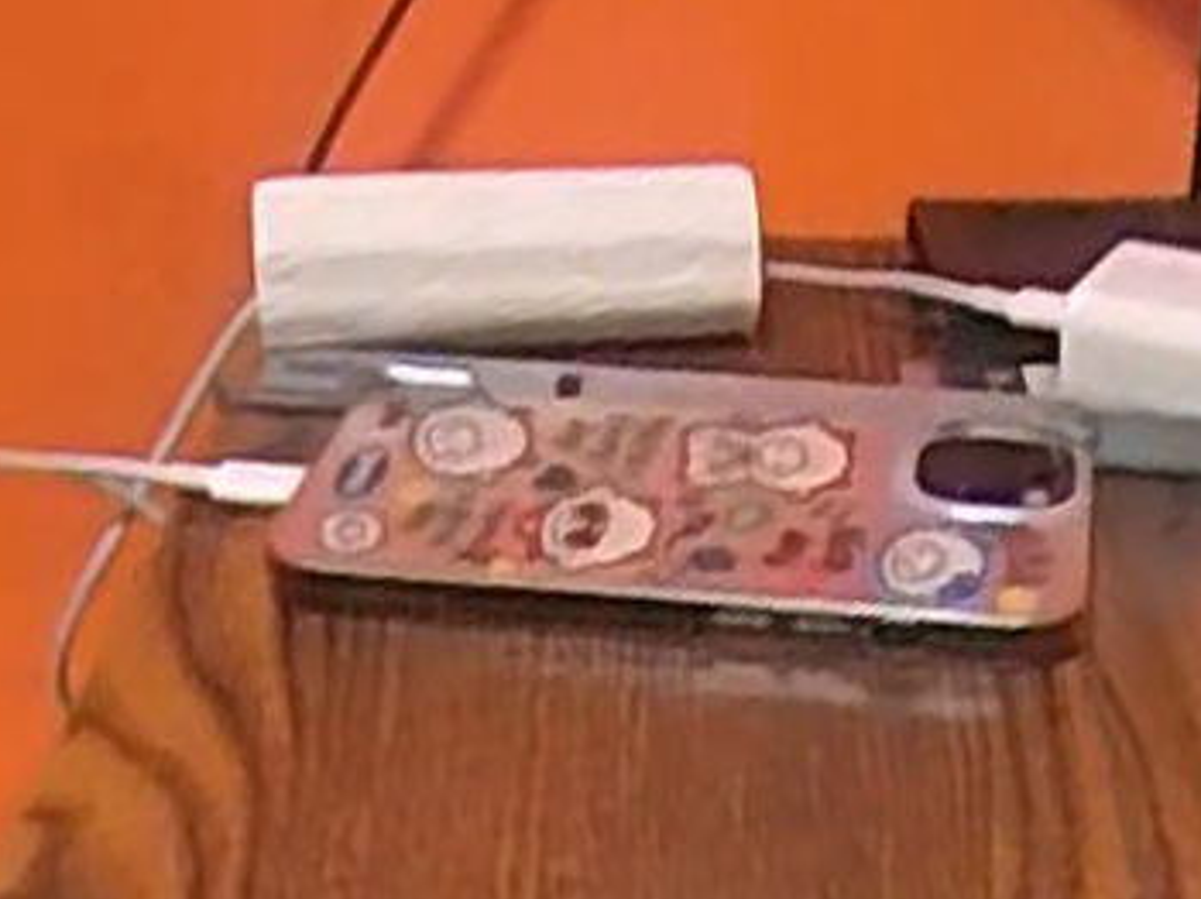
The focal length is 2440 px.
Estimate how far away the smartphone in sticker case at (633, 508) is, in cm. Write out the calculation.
Edges: (300, 476), (1094, 539)
Real size: about 14.6 cm
Size in the image = sqrt((1094 - 300)^2 + (539 - 476)^2) = 796 px
Depth = focal length * real size / size in the image = 2440 * 14.6 / 796 = 44.8 cm
